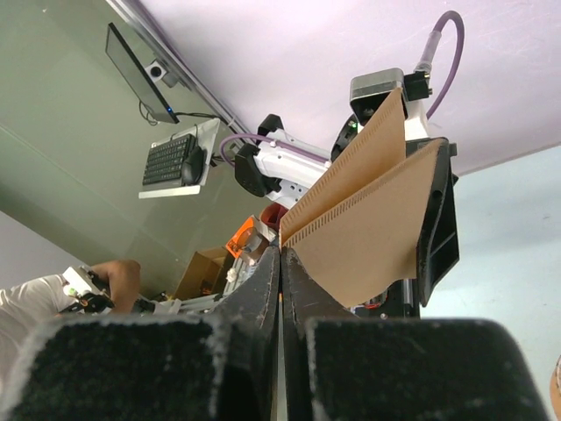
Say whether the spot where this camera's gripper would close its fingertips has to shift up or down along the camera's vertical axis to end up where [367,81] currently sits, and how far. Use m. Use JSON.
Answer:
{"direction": "up", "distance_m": 0.125}

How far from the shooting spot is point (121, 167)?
1.519m

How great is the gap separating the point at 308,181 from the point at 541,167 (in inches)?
20.51

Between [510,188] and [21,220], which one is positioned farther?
[21,220]

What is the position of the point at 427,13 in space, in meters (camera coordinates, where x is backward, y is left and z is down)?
(-0.622, -0.262, -0.366)

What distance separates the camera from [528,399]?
0.030 m

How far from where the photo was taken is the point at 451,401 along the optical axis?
0.029 meters

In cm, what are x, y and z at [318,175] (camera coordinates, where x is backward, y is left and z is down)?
(-47.7, -4.7, -5.1)

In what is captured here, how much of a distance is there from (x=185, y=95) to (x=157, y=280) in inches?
55.86

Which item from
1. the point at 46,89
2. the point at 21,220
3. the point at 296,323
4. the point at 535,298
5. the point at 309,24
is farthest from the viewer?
the point at 21,220

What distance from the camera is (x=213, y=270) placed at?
1571 millimetres

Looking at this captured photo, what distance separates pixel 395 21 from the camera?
2.103 feet

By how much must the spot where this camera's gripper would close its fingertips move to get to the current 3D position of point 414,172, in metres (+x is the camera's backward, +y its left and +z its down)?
(-0.020, -0.066, -0.037)

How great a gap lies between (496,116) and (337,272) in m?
0.756

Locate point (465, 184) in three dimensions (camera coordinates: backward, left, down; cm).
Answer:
(-77.5, -41.3, -6.4)

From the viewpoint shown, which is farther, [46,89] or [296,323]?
[46,89]

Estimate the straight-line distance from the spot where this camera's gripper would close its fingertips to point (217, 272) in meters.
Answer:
1.476

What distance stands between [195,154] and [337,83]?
380mm

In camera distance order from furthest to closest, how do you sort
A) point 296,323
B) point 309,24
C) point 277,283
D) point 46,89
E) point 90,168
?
1. point 90,168
2. point 46,89
3. point 309,24
4. point 277,283
5. point 296,323

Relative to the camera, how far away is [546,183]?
25.78 inches

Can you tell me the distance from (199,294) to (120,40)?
1.094 m

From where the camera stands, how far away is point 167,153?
99.0 centimetres

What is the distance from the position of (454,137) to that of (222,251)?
109.7cm

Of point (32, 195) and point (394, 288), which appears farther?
point (32, 195)

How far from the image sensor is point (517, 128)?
74.9 centimetres

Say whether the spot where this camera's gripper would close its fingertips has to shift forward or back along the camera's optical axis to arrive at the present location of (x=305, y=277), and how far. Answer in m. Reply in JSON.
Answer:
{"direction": "back", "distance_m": 0.046}

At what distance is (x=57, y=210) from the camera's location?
5.655 feet
